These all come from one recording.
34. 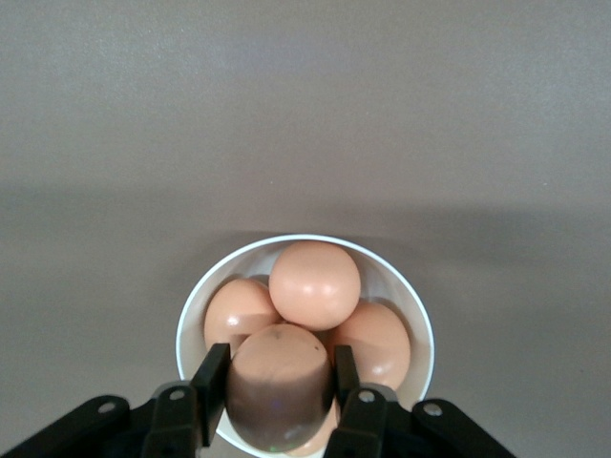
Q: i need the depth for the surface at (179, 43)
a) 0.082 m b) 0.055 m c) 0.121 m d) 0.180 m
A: d)
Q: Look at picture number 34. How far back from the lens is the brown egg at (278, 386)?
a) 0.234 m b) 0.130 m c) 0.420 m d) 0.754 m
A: b)
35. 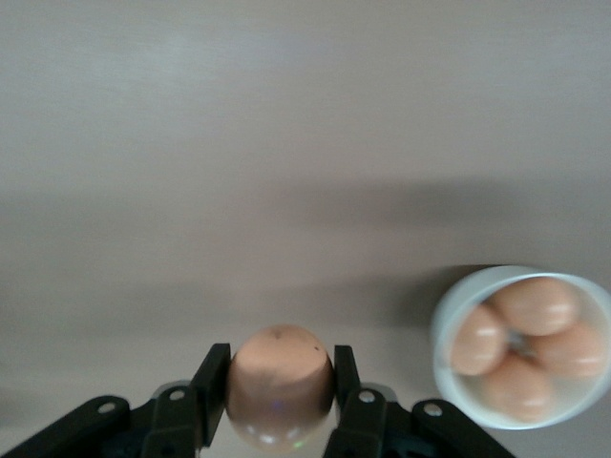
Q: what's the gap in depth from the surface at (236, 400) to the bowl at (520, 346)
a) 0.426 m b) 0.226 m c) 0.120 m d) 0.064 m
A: c)
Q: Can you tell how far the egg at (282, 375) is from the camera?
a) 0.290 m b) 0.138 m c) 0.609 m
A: b)
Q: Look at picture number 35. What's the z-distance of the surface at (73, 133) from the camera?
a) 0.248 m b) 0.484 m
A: a)
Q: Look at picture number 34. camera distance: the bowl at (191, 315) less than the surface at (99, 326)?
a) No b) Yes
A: b)
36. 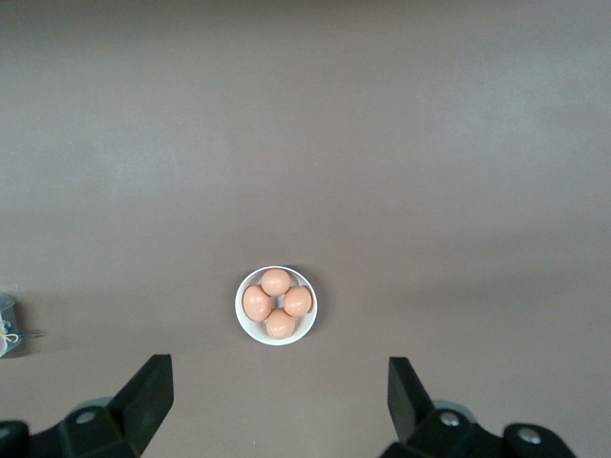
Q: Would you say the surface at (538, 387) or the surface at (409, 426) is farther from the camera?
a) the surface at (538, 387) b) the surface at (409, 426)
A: a)
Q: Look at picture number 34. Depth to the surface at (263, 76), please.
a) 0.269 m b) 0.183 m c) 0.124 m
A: b)
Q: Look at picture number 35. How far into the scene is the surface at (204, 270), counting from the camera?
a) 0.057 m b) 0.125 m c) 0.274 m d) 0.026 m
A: c)
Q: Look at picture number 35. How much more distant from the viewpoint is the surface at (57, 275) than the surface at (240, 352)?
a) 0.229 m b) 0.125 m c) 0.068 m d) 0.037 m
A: b)
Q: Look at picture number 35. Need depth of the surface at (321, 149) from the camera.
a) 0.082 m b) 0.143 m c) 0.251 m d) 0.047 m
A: c)
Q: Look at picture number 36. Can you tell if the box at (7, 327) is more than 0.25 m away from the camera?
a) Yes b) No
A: a)
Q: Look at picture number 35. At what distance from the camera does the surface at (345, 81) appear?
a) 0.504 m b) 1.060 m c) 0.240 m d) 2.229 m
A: c)
